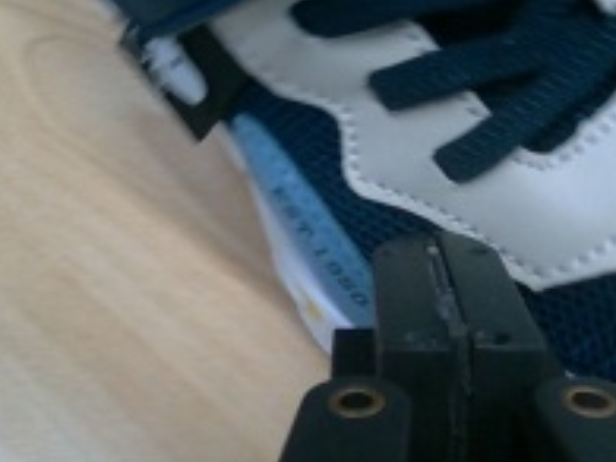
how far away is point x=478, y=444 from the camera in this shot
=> 0.076 metres
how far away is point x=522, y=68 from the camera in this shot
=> 0.131 metres
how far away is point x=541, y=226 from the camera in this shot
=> 0.127 metres
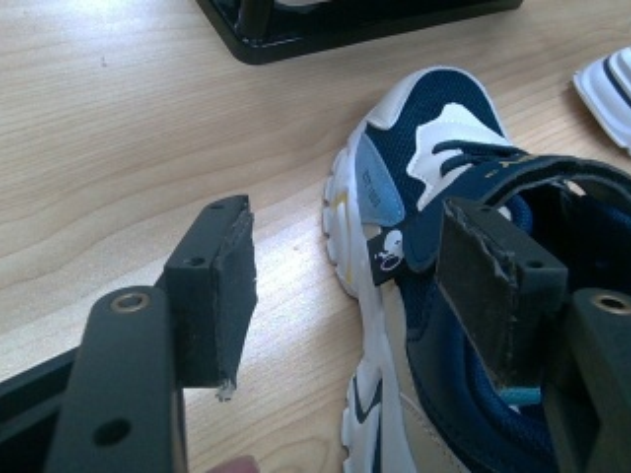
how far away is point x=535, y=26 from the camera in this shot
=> 0.350 metres
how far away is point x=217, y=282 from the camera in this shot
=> 0.079 metres
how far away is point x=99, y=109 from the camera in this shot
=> 0.206 metres
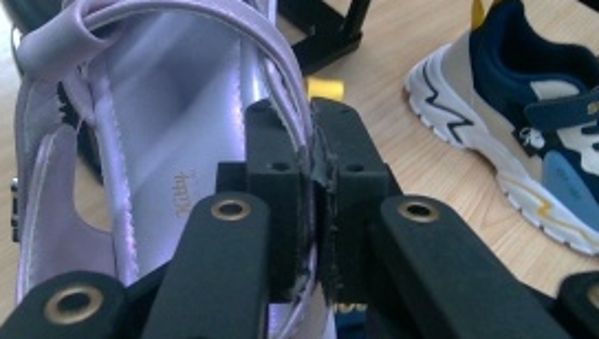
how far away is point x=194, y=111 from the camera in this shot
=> 0.129 metres
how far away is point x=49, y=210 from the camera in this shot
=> 0.119 metres
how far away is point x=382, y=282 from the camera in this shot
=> 0.080 metres
